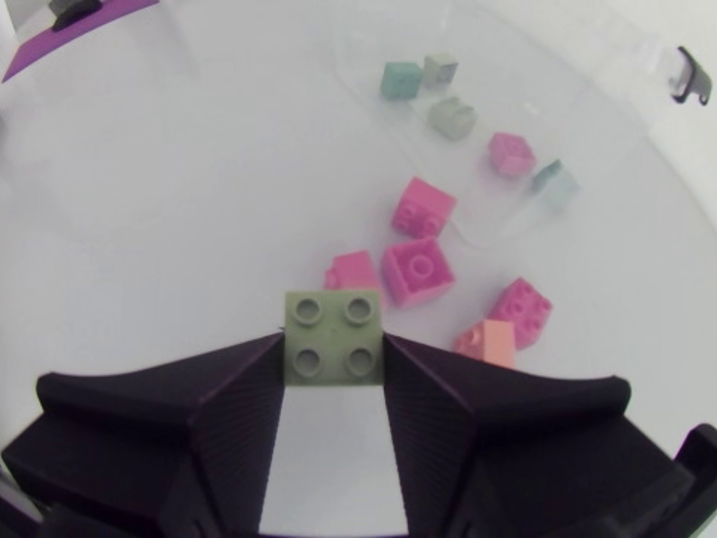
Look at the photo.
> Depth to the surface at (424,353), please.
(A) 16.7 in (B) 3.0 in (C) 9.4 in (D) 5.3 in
(B) 3.0 in
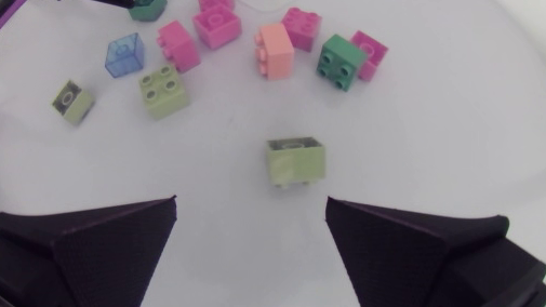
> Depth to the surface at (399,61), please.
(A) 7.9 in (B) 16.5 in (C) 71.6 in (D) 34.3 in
(A) 7.9 in
